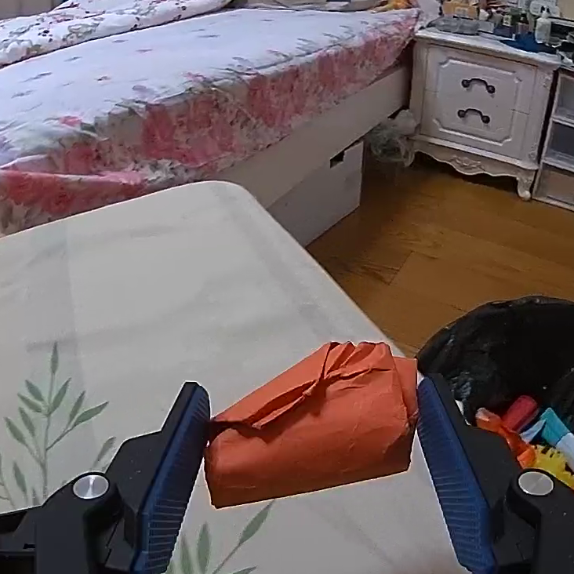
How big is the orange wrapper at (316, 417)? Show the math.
Actual span: about 5.0 cm
Edge pixels: (210, 439), (415, 398)
Span in the image = sqrt((415 - 210)^2 + (439 - 398)^2) = 209 px
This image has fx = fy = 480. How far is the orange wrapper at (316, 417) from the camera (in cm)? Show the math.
Depth = focal length * actual span / span in the image = 480 * 5.0 / 209 = 11.5 cm
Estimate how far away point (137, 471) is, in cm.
8.0
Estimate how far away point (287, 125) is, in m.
1.065
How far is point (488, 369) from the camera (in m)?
0.363
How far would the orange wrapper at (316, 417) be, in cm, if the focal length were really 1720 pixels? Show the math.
Depth = focal length * actual span / span in the image = 1720 * 5.0 / 209 = 41.1 cm
